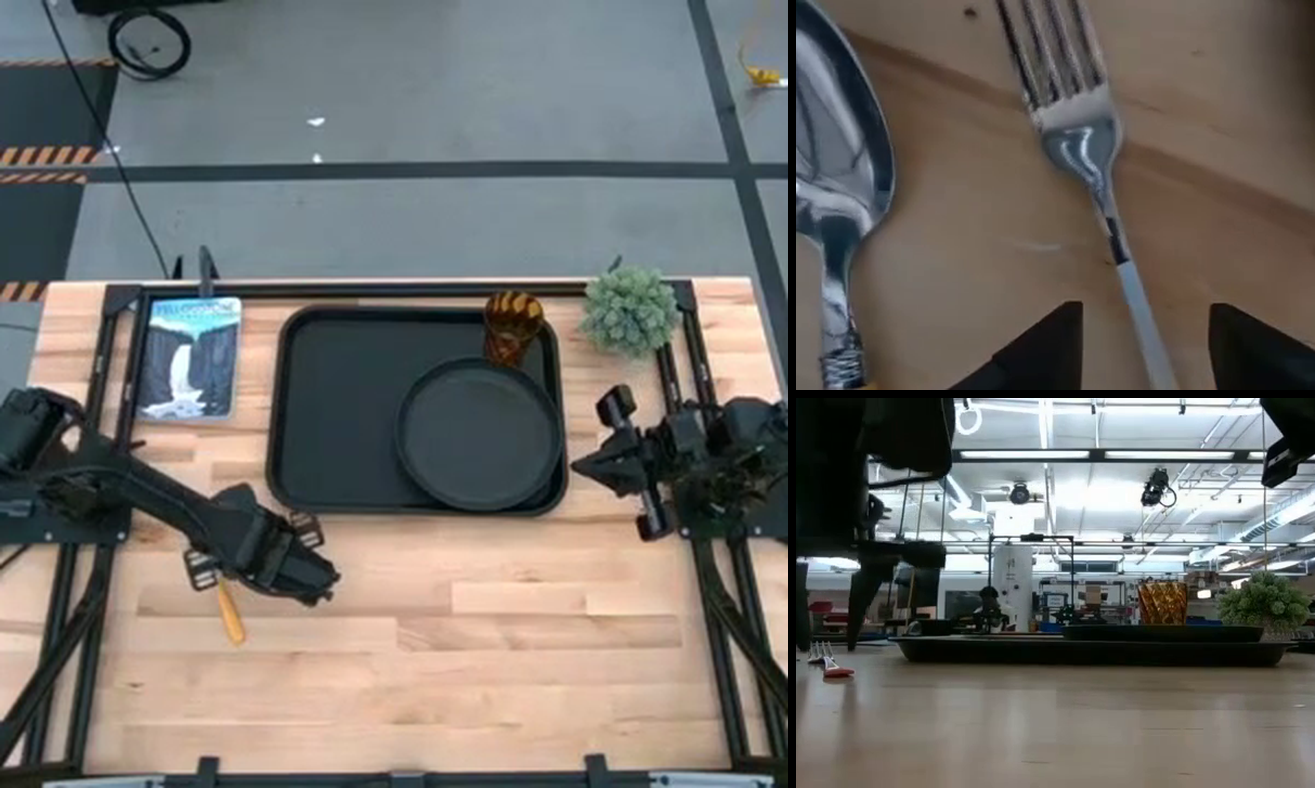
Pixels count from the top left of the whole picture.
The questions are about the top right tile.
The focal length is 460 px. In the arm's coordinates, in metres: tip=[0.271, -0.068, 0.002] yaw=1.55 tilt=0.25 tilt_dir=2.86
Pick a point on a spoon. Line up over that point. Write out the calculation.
Spoon: at (808, 143)
Where the gripper would land: (1144, 312)
Error right in the image ≈ -0.081 m
Error up in the image ≈ 0.044 m
Image right, in the arm's axes = (cos(yaw), sin(yaw)) = (cos(1.55), sin(1.55)) = (0.021, 1.000)
Image up, in the arm's axes = (-sin(yaw), cos(yaw)) = (-1.000, 0.021)
Move = error right × image right + error up × image up = -0.081 × (0.021, 1.000) + 0.044 × (-1.000, 0.021) = (-0.046, -0.080) m
Target = tip + move = (0.271, -0.068) + (-0.046, -0.080) = (0.225, -0.148) m
Distance to move = √((-0.046)² + (-0.080)²) = 0.092 m
Lined up before the move (within 0.02 m)? 0.092 ≥ 0.02, so no
